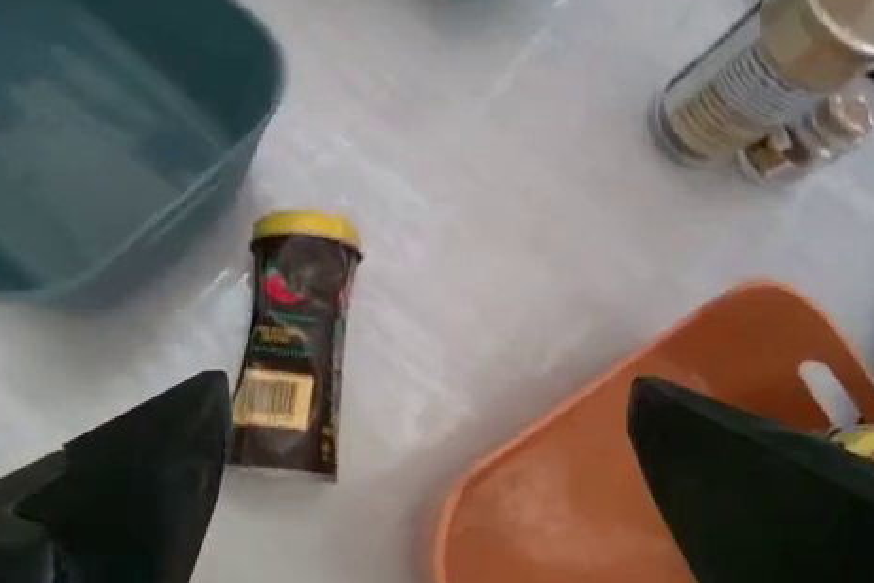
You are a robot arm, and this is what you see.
To line the gripper up with the yellow-lidded jar @ [294, 343], it needs to move 1.7 inches to the left.
For the fingertips to be even with the yellow-lidded jar @ [294, 343], the arm must advance 4.8 inches.
